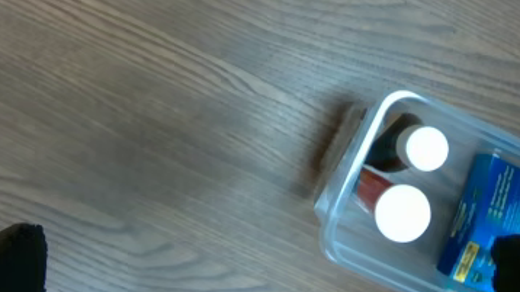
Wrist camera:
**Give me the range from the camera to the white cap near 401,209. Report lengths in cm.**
Roughly 28.3 centimetres from the viewpoint.

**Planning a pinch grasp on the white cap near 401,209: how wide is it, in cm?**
About 3.4 centimetres.

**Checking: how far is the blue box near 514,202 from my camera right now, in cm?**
About 40.2 centimetres from the camera.

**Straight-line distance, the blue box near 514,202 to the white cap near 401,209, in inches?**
approx 7.0 inches

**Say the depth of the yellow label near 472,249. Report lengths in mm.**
It's about 392 millimetres away.

